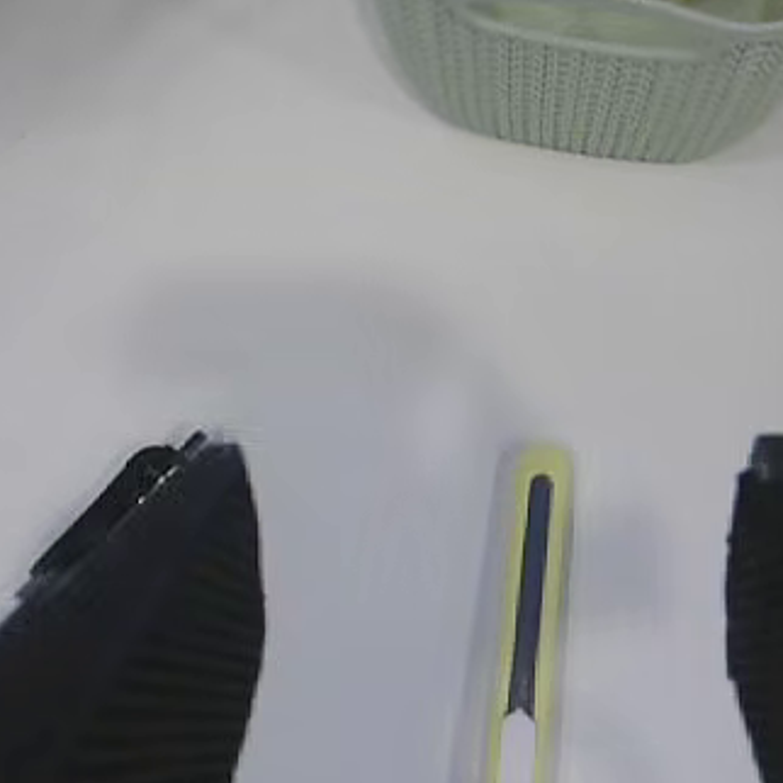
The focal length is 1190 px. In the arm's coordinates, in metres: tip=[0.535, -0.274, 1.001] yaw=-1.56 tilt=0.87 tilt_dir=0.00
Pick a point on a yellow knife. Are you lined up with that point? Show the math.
Yellow knife: pixel (526, 638)
Going straight down, the gripper lands at: (459, 676)
Gap right in the picture ≈ 0.018 m
Gap up in the picture ≈ 0.009 m
Picture right, in the arm's axes = (cos(yaw), sin(yaw)) = (cos(-1.56), sin(-1.56)) = (0.011, -1.000)
Picture up, in the arm's axes = (-sin(yaw), cos(yaw)) = (1.000, 0.011)
Move = gap right × picture right + gap up × picture up = 0.018 × (0.011, -1.000) + 0.009 × (1.000, 0.011) = (0.009, -0.018) m
Target = tip + move = (0.535, -0.274) + (0.009, -0.018) = (0.544, -0.292) m
Length of the move = √(0.009² + (-0.018)²) = 0.02012 m
Lined up (within 0.02 m)? 0.02012 ≥ 0.02, so no
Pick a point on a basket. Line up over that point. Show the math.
Basket: pixel (618, 52)
Going straight down, the gripper lands at: (459, 676)
Gap right in the picture ≈ 0.045 m
Gap up in the picture ≈ 0.160 m
Picture right, in the arm's axes = (cos(yaw), sin(yaw)) = (cos(-1.56), sin(-1.56)) = (0.011, -1.000)
Picture up, in the arm's axes = (-sin(yaw), cos(yaw)) = (1.000, 0.011)
Move = gap right × picture right + gap up × picture up = 0.045 × (0.011, -1.000) + 0.160 × (1.000, 0.011) = (0.160, -0.043) m
Target = tip + move = (0.535, -0.274) + (0.160, -0.043) = (0.695, -0.317) m
Length of the move = √(0.160² + (-0.043)²) = 0.166 m
Lined up before moving (within 0.02 m)? 0.166 ≥ 0.02, so no
